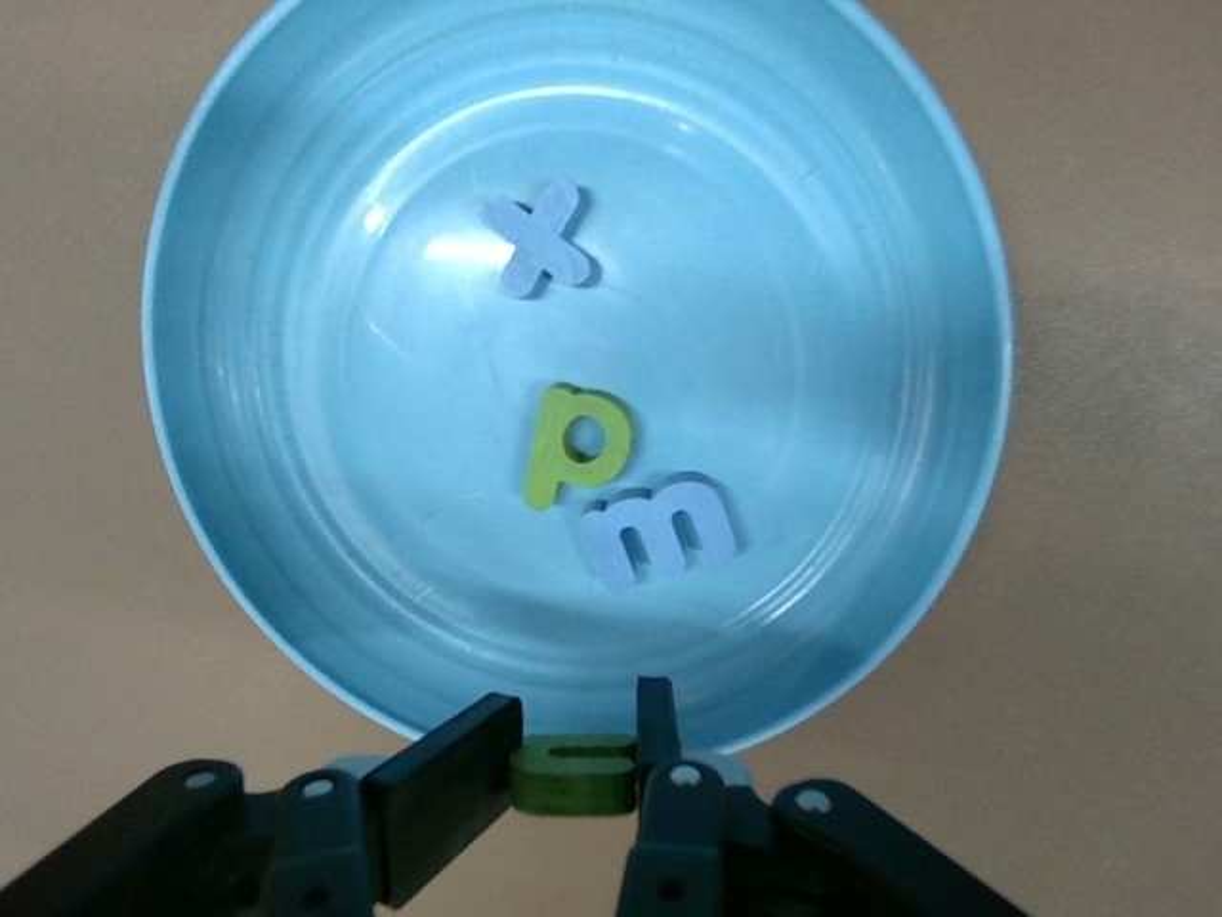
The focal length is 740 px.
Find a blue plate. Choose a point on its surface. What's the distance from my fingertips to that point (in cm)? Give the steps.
Where the fingertips would meet: pixel (570, 746), depth ~ 16.4 cm
Blue plate: pixel (778, 291), depth ~ 17.4 cm
Ahead = object depth - fingertip depth = 17.4 - 16.4 = 1.0 cm
Right of the fingertips ~ 4.8 cm
Down from the fingertips ~ -10.3 cm
Total distance = sqrt(ahead**2 + right**2 + down**2) = sqrt(1.0**2 + 4.8**2 + (-10.3)**2) = 11.4 cm
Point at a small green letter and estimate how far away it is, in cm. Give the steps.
Pixel: (558, 463)
Opposite edges: (533, 443), (626, 462)
Size in the image = sqrt((626 - 533)**2 + (462 - 443)**2) = 95 px
Physical size ~ 2.4 cm
Depth = focal length * physical size / size in the image = 740 * 2.4 / 95 = 18.7 cm
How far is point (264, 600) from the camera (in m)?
0.190
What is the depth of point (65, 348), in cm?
20.5
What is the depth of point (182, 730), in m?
0.234
